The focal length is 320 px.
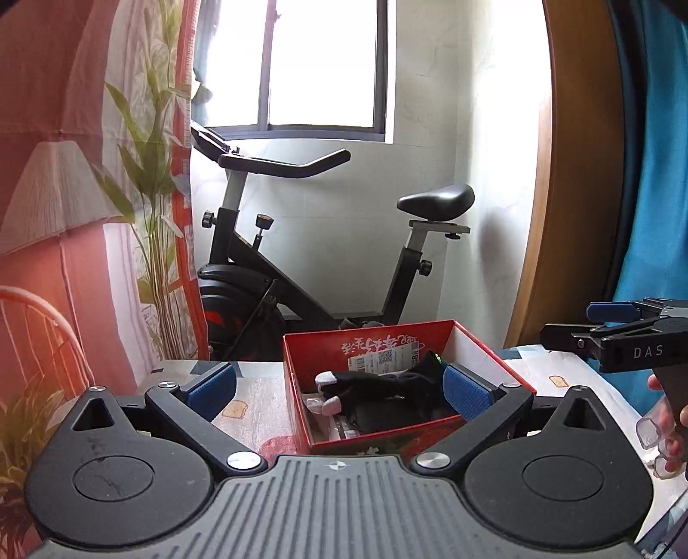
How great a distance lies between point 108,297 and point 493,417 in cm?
54.9

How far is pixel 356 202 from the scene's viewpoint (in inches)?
47.90

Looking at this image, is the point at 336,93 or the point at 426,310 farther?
the point at 426,310

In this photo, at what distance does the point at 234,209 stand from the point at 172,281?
33.4 centimetres

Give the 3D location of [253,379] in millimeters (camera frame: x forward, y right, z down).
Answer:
(584, -161, 172)

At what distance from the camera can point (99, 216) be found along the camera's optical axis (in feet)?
1.261

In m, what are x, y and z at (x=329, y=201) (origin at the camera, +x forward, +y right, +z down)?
(1.210, -0.035, -0.340)

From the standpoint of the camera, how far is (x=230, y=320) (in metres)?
1.015

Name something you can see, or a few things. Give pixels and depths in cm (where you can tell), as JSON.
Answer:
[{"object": "worktop", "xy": [254, 396], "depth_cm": 54.0}, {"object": "red box", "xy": [297, 370]}]

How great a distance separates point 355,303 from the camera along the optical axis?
1.354 m

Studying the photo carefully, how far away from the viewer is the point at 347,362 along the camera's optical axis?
0.530 metres

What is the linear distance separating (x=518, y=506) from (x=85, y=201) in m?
0.523

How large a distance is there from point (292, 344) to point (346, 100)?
1.165 m

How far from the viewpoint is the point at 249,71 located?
1126 mm

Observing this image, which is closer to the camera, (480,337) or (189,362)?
(189,362)

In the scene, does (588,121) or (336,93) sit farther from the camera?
(336,93)

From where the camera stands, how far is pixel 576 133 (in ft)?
1.871

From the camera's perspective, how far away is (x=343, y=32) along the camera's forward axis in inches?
43.00
